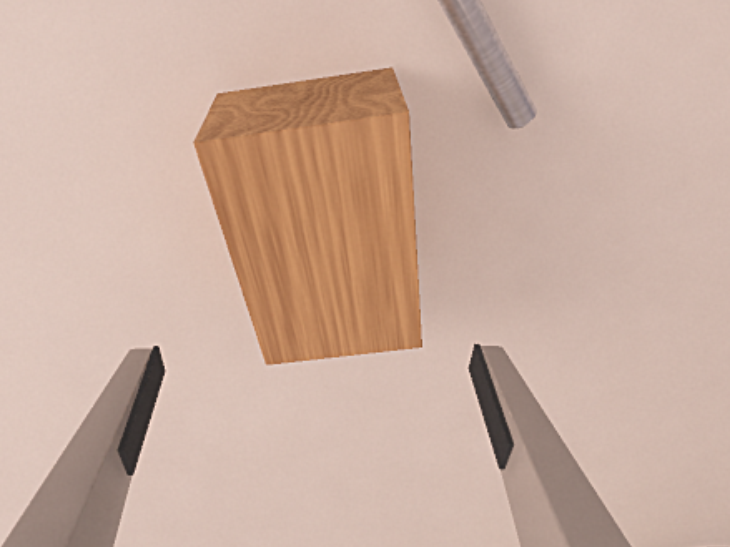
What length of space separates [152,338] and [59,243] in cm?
4.7

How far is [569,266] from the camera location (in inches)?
7.06

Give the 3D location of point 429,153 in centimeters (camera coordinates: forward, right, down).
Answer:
(15.0, 1.8, -3.5)

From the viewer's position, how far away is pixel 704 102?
14.7 cm

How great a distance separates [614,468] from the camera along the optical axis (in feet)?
0.85

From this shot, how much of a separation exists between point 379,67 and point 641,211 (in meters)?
0.10

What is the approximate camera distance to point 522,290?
0.605 ft

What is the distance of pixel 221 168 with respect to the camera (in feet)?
0.37

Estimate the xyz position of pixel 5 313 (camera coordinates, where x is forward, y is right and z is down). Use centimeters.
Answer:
(17.5, -12.7, 1.4)

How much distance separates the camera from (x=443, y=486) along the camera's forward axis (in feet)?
0.85

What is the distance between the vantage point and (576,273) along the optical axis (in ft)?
0.59

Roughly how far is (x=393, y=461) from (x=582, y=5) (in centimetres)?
19.7

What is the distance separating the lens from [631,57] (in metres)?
0.14

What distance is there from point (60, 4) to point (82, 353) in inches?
4.82
